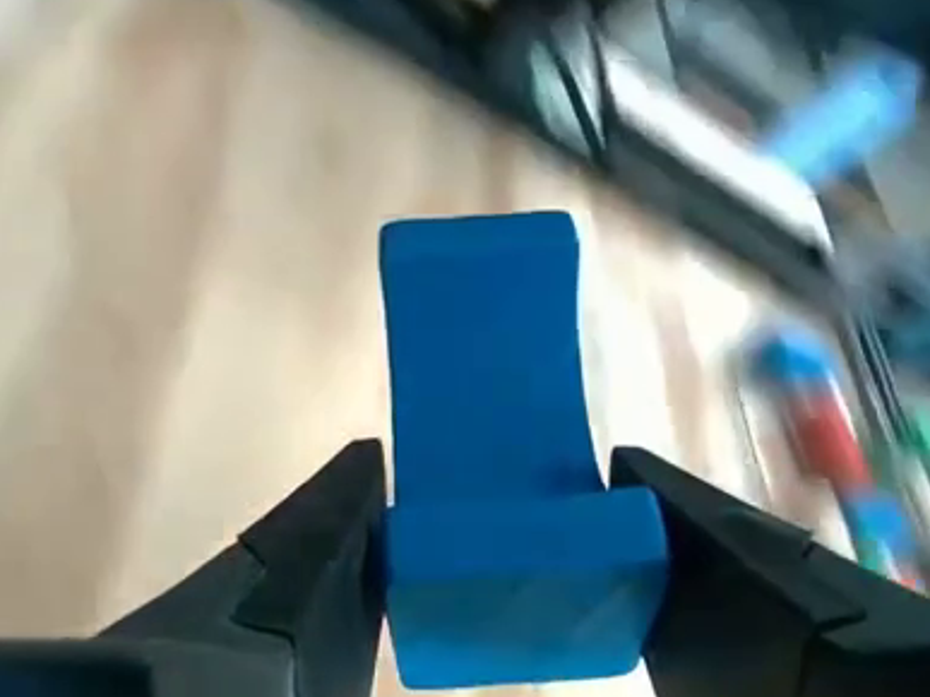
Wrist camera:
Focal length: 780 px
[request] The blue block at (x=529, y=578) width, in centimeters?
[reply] 3 centimeters.
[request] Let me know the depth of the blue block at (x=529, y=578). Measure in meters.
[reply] 0.08 meters.
